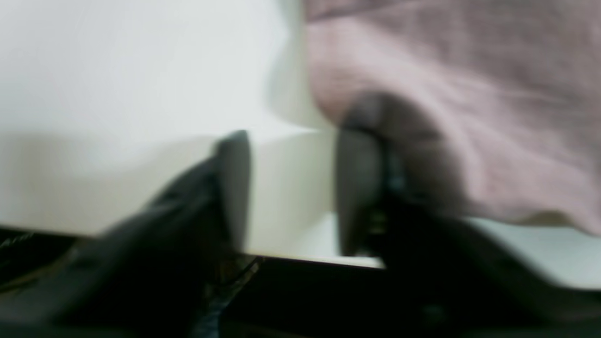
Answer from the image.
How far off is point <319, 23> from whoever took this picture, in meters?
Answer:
0.105 m.
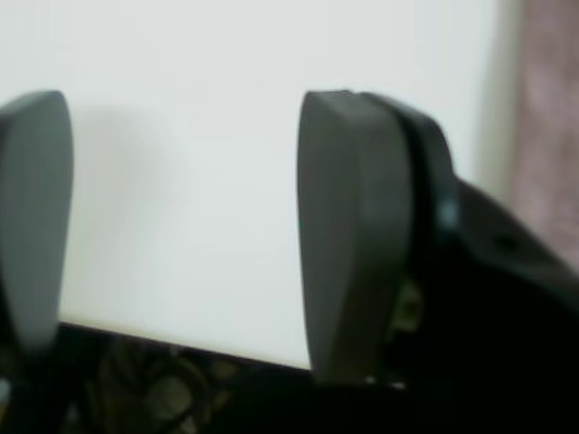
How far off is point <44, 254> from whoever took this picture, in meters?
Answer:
0.101 m.
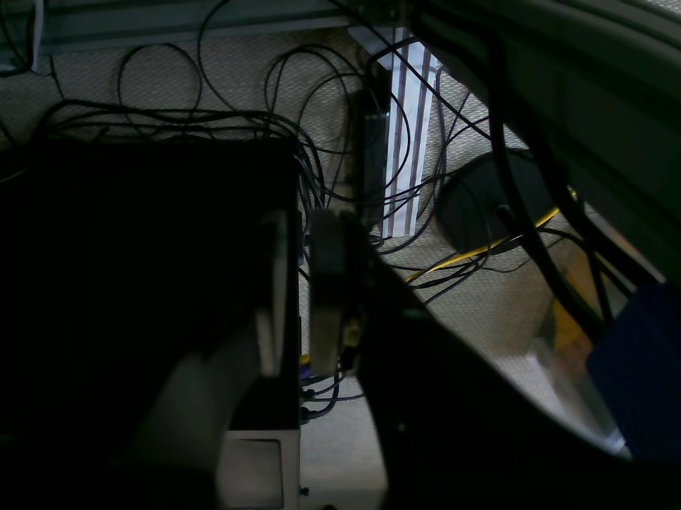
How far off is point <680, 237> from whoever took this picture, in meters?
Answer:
0.136 m.
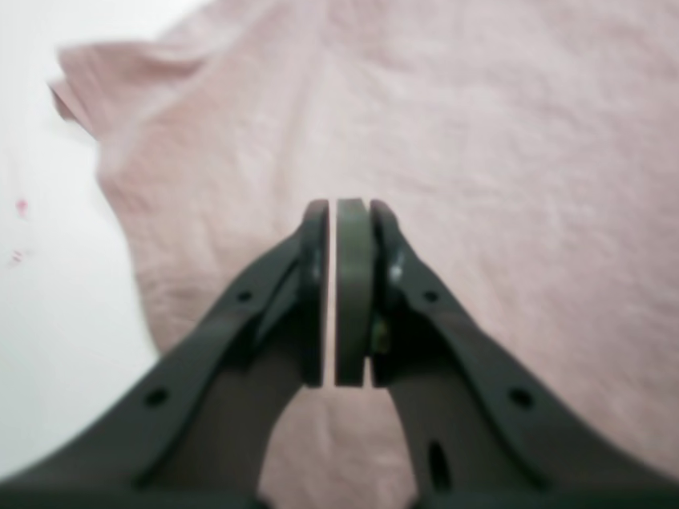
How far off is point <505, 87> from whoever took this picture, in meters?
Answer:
0.208 m.
